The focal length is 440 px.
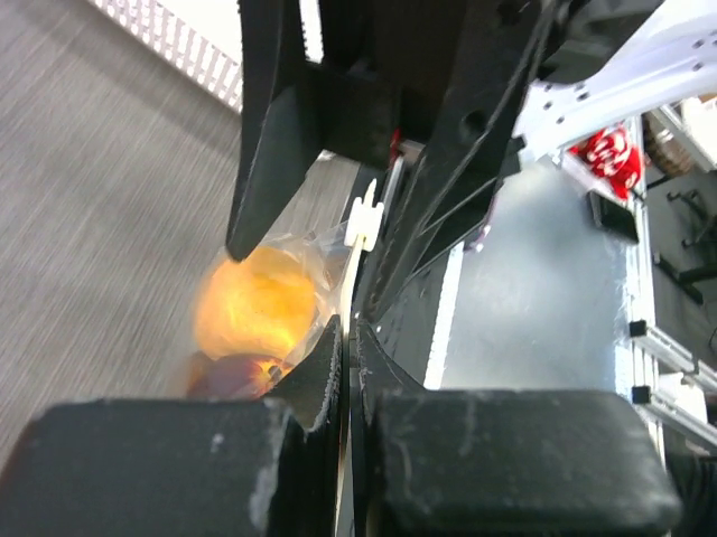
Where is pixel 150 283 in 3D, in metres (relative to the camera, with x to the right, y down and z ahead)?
(-0.166, 0.010, 0.349)

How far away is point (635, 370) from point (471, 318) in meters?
0.36

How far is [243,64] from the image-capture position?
167 mm

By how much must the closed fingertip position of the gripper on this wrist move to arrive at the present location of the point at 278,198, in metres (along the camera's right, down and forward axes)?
(-0.034, -0.051, 0.051)

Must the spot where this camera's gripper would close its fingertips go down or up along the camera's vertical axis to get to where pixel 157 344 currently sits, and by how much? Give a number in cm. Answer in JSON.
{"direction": "down", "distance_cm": 3.8}

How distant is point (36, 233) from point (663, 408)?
2.748ft

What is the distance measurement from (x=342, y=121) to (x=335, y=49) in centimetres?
3.1

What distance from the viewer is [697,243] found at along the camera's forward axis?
338.5 cm

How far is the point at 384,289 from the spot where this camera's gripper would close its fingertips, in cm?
2.0

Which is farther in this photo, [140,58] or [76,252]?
[140,58]

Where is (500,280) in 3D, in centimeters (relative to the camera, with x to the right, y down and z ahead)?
(18.7, 1.2, 58.5)

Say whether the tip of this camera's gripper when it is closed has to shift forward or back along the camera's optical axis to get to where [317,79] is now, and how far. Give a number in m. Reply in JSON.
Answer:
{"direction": "forward", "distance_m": 0.042}

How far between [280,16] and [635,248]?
2.881 ft

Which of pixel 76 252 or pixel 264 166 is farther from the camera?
pixel 76 252

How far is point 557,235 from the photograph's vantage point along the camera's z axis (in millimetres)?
696

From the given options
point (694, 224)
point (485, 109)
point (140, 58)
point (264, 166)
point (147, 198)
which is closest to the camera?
point (485, 109)

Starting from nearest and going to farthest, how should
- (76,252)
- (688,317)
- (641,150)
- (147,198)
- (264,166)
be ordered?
(264,166)
(76,252)
(147,198)
(641,150)
(688,317)

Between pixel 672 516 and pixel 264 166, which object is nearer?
pixel 672 516

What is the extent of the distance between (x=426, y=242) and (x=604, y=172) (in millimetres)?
793

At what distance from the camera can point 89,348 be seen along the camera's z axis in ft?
1.02

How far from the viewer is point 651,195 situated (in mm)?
3178

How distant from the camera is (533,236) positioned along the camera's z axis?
2.158 ft

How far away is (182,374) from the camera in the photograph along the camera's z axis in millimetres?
342

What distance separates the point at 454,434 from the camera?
0.106ft

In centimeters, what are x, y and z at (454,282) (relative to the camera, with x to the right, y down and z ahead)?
(11.5, 1.4, 53.6)

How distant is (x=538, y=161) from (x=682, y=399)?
0.47 meters

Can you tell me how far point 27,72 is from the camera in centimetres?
34.4
